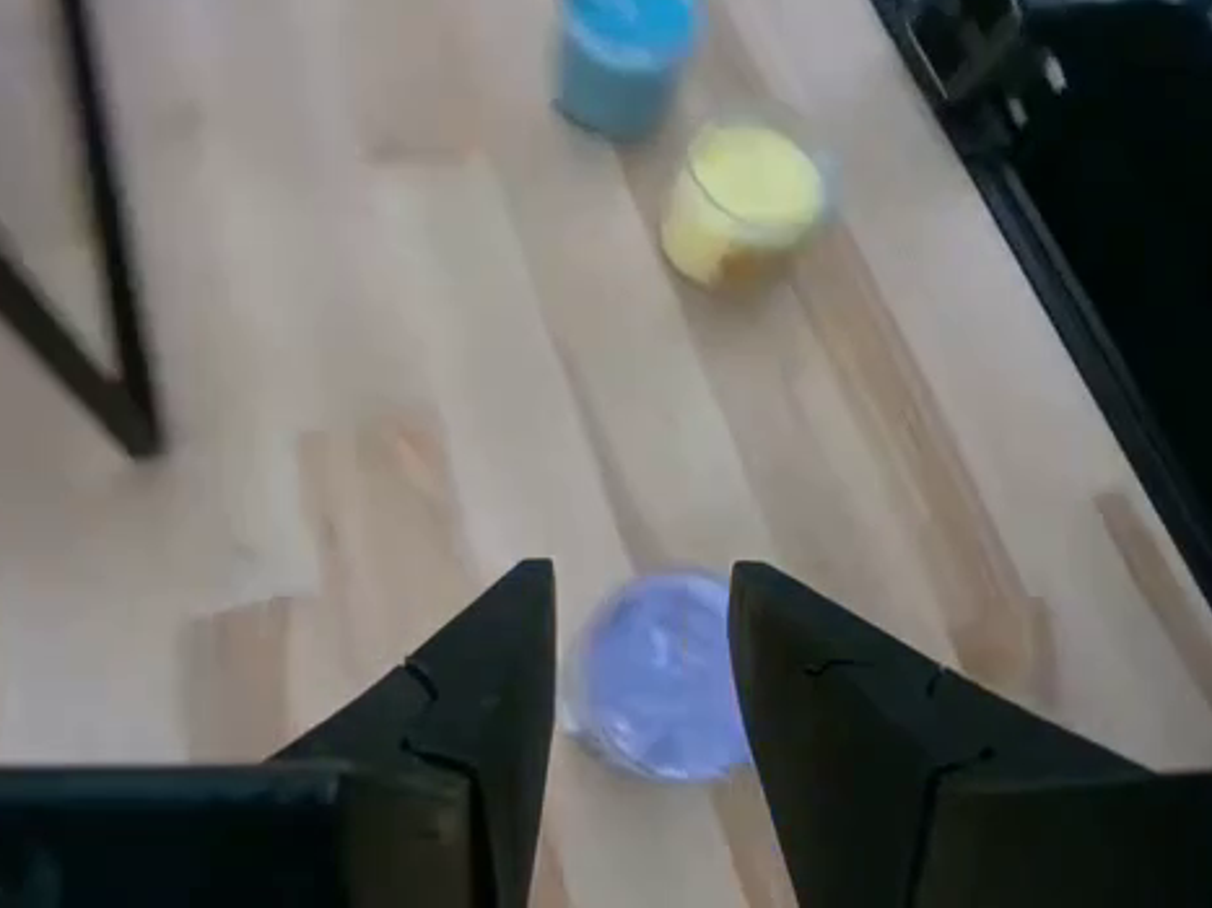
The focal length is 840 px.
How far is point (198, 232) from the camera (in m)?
0.275
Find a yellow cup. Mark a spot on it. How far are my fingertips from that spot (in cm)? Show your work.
Where the fingertips would meet: at (648, 596), depth ~ 11.0 cm
Yellow cup: at (751, 193), depth ~ 27.1 cm
Forward = object depth - fingertip depth = 27.1 - 11.0 = 16.1 cm
Right of the fingertips ~ 4.8 cm
Down from the fingertips ~ -10.2 cm
Total distance = sqrt(forward**2 + right**2 + down**2) = sqrt(16.1**2 + 4.8**2 + (-10.2)**2) = 19.7 cm
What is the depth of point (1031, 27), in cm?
29.7
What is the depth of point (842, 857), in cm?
7.4
